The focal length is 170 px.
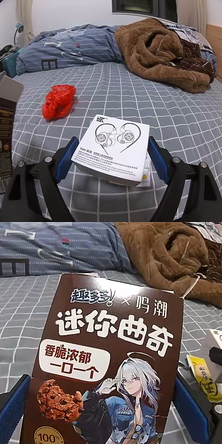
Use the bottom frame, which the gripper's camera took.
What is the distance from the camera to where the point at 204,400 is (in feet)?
0.252

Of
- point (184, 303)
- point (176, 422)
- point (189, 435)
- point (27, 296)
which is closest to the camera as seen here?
point (189, 435)

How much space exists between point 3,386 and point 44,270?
588mm

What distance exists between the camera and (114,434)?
0.084 meters

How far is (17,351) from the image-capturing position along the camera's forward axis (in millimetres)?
283

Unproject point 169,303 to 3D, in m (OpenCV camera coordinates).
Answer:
(0.040, -0.020, 0.111)

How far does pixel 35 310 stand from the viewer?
419 mm

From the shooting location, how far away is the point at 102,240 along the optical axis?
0.697 m

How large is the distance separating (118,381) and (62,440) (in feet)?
0.157

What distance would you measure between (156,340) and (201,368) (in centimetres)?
24.8

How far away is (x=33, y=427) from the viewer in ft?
0.267

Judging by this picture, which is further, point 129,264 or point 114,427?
point 129,264

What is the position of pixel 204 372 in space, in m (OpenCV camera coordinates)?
(0.176, 0.075, 0.281)

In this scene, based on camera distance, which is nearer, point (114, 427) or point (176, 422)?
point (114, 427)

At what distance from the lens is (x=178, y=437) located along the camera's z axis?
188mm

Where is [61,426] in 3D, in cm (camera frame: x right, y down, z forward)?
(-2.7, 5.3, 8.3)

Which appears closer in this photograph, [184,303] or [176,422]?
[176,422]

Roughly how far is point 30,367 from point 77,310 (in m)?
0.205

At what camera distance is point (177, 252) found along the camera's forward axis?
0.633 m

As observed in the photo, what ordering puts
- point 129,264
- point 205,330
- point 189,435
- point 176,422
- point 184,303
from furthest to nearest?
point 129,264 → point 184,303 → point 205,330 → point 176,422 → point 189,435

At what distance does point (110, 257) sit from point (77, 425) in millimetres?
765

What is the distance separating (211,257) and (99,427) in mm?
1030

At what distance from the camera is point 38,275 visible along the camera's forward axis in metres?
0.669
